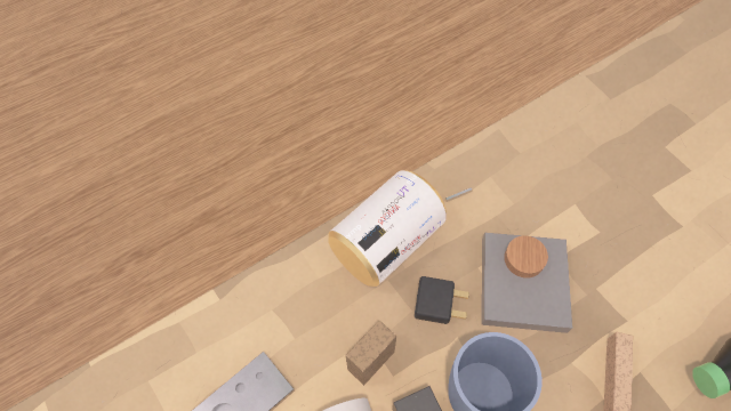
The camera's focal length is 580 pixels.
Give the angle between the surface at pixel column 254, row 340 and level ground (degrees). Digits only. 0
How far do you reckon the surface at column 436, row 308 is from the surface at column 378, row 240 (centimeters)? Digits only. 9.5
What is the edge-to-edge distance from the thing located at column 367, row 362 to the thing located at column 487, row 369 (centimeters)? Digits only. 5.6
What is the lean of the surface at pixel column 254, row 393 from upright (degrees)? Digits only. 90
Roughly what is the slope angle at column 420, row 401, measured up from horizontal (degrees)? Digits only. 0
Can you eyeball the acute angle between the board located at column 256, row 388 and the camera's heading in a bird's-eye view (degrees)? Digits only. 49
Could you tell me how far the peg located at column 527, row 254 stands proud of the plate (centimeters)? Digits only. 1.3
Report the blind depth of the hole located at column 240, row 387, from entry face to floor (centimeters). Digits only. 0.5
